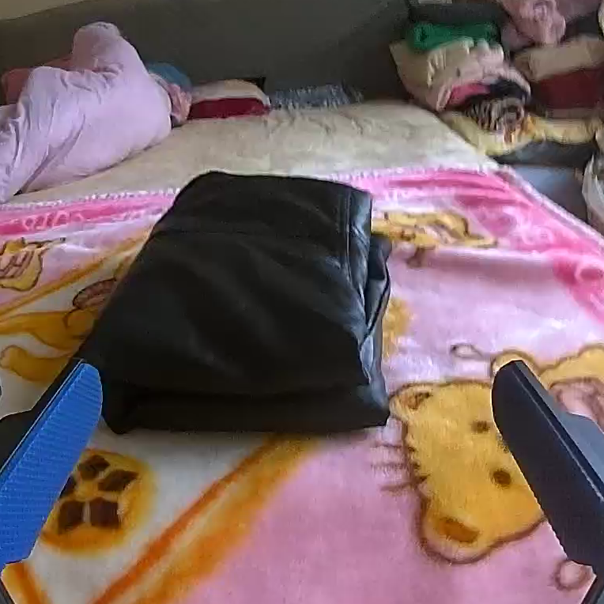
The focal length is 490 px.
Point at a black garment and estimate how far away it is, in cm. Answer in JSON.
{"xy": [245, 317], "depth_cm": 30.4}
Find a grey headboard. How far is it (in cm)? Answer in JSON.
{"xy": [285, 28], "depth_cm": 199.2}
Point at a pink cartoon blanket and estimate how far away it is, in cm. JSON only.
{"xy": [228, 588], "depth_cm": 19.7}
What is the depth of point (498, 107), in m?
1.519
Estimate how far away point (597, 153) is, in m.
1.440
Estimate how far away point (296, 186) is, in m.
0.451
